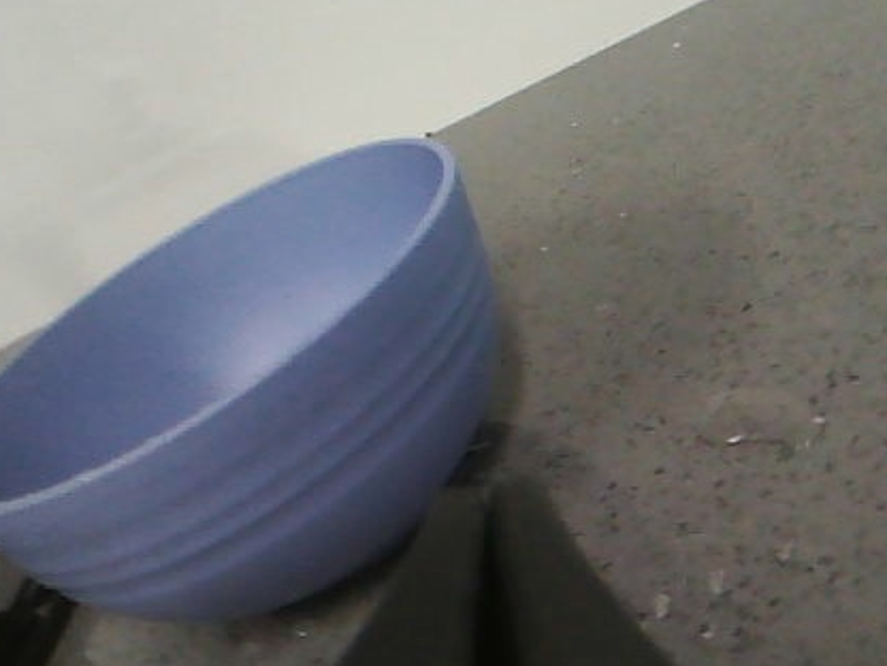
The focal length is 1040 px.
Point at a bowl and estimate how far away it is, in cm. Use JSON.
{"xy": [231, 415], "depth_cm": 19.9}
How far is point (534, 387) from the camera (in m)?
0.296
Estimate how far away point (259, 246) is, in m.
0.333
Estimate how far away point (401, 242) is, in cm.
30.7
